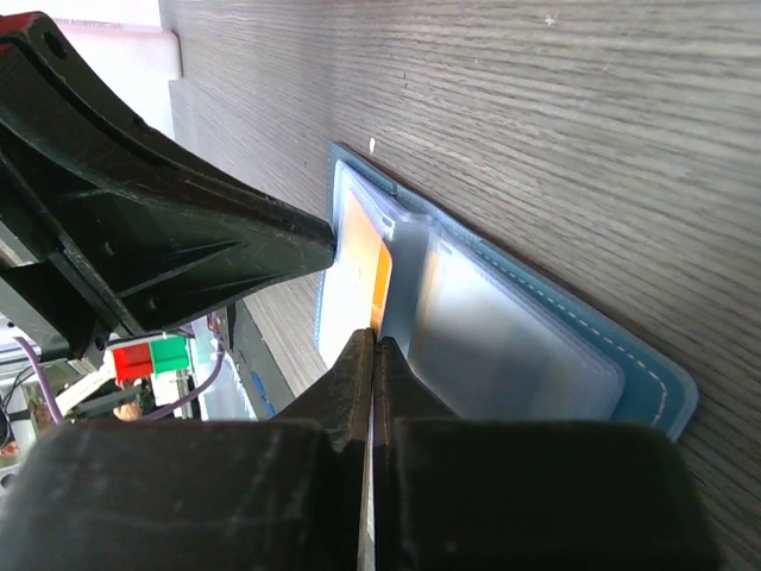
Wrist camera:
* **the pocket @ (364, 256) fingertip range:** 2.9 cm
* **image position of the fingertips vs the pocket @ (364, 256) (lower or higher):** lower
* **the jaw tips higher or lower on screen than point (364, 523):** higher
